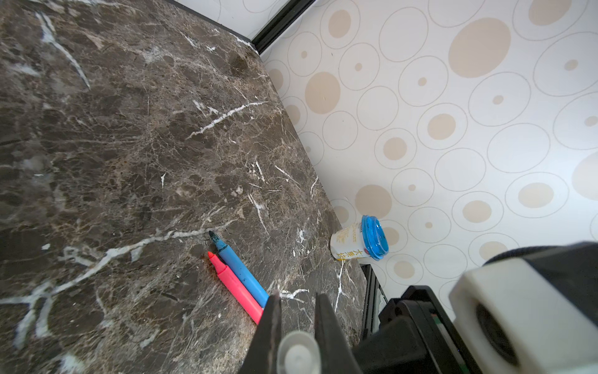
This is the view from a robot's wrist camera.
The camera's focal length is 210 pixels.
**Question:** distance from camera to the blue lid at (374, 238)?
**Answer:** The depth is 0.444 meters.

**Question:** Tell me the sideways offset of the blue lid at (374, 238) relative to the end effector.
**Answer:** About 0.167 meters to the right, I think.

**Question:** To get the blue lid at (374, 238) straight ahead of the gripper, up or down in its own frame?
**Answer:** For pointing at the blue lid at (374, 238), the required vertical shift in the gripper frame is down.

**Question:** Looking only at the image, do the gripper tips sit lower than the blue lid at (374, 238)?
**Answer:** Yes.

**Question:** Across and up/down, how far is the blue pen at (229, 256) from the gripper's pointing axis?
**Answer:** Go 0.081 meters to the left and 0.097 meters down.

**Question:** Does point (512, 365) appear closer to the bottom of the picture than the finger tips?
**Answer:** Yes.

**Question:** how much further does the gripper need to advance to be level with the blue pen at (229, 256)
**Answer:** 0.129 meters more.

